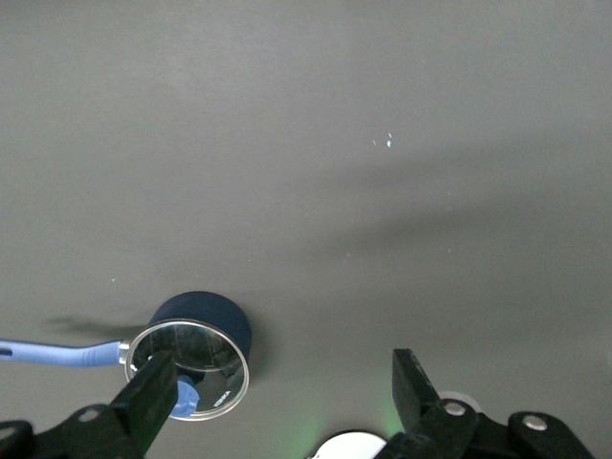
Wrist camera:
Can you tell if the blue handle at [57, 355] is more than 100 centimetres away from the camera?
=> Nope.
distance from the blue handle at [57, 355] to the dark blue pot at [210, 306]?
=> 20.6 centimetres.
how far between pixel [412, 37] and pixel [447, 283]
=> 34.1 centimetres.
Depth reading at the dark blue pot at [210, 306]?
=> 53.7 centimetres.
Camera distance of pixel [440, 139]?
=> 48.0 centimetres.
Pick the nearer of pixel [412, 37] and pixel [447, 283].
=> Pixel [412, 37].
